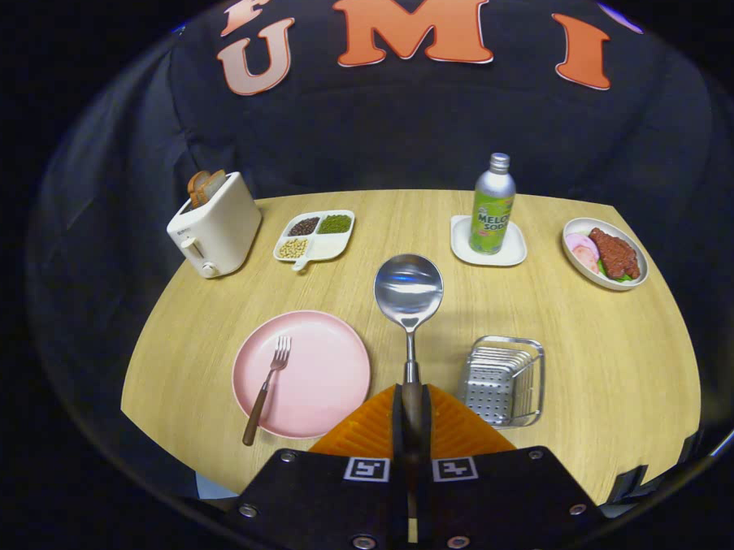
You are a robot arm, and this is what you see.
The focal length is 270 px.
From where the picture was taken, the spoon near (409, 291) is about 16 cm away.
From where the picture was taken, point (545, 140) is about 44 cm away.
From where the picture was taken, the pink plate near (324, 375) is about 32 cm away.
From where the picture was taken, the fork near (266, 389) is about 29 cm away.
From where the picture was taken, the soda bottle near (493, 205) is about 33 cm away.
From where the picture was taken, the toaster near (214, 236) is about 43 cm away.
